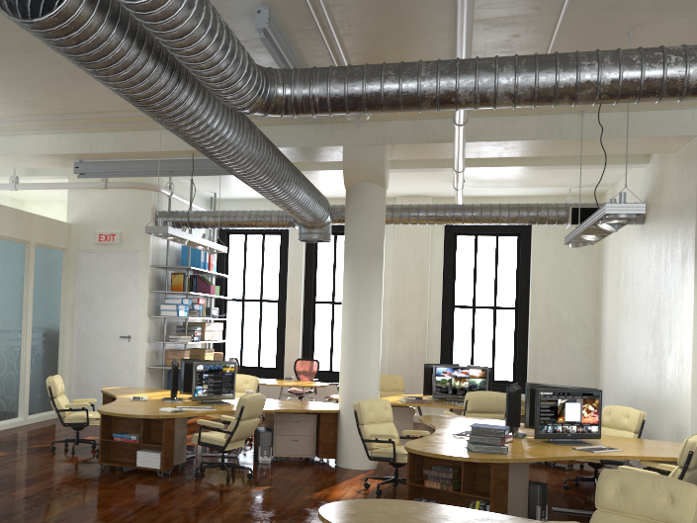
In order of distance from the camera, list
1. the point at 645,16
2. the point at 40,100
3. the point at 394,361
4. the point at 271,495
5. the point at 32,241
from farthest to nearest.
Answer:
the point at 394,361, the point at 32,241, the point at 40,100, the point at 271,495, the point at 645,16

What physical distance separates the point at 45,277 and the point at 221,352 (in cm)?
482

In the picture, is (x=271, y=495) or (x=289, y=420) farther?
(x=289, y=420)

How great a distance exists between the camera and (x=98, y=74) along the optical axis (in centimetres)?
524

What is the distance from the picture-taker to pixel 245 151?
8.18m

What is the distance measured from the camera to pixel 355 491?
9963 mm

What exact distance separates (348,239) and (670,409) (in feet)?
14.3

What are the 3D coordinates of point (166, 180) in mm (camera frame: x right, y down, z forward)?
(-3302, -1513, 15967)

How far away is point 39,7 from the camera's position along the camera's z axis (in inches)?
191

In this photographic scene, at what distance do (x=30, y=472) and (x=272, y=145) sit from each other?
462 cm

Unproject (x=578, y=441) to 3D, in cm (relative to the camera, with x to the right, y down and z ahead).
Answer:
(228, 185, 967)

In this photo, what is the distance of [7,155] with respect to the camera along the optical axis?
12.1 m

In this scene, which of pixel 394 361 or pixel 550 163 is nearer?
pixel 550 163

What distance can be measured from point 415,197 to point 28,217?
25.8ft

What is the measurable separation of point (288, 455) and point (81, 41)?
8.03 metres

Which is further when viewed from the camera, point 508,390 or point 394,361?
point 394,361

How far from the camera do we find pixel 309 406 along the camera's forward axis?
11.9 meters

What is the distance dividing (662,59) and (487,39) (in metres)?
2.42

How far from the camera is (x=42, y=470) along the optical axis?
973 cm

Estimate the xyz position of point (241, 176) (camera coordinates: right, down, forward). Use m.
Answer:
(-1.07, -0.87, 8.94)

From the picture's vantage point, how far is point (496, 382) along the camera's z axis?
18.3m

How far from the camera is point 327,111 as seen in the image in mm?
6503

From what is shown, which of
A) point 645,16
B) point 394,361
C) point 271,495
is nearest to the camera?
point 645,16
